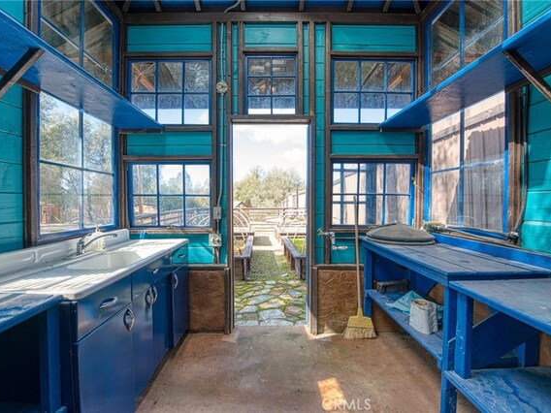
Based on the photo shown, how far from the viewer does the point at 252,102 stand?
280 centimetres

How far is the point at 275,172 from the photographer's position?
2116 centimetres

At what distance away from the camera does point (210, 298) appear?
2.74 m

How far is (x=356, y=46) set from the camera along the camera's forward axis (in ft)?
9.15

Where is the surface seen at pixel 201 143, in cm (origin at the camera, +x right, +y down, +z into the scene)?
(-79, -66, 276)

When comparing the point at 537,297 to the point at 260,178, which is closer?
the point at 537,297

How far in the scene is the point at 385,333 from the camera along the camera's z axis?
9.06 feet

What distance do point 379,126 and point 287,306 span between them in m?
2.47

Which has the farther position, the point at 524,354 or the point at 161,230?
the point at 161,230

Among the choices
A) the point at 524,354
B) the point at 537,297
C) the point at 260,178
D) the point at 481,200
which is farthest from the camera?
the point at 260,178

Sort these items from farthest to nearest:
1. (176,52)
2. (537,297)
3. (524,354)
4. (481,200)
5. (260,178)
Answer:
1. (260,178)
2. (176,52)
3. (481,200)
4. (524,354)
5. (537,297)

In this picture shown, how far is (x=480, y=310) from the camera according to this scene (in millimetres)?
1997

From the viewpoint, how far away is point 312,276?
2777 millimetres

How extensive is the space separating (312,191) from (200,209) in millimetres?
1230

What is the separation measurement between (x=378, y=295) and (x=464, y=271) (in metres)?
1.18

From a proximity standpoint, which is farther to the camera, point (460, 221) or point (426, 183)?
point (426, 183)

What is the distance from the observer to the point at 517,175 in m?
1.82

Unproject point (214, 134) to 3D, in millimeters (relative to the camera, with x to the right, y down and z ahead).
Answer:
(-640, -759, 2729)

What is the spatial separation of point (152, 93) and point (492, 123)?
3137 mm

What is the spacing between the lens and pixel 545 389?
4.23 feet

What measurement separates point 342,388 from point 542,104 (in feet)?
7.72

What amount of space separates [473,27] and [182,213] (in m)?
3.16

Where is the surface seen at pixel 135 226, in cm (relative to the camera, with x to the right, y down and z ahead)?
(-152, 22, 278)
